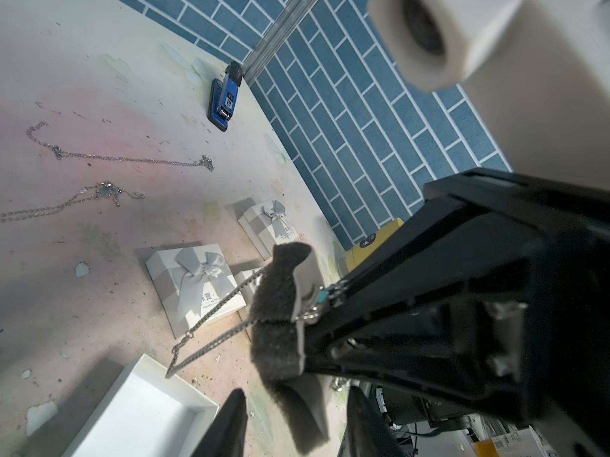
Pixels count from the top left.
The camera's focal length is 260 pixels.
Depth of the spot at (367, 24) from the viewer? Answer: 62.5 centimetres
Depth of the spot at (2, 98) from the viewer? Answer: 21.2 centimetres
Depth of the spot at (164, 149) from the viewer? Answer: 32.9 centimetres
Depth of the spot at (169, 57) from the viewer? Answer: 44.9 centimetres
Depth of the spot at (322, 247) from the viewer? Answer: 57.0 centimetres
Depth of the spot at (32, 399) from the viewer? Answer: 13.9 centimetres
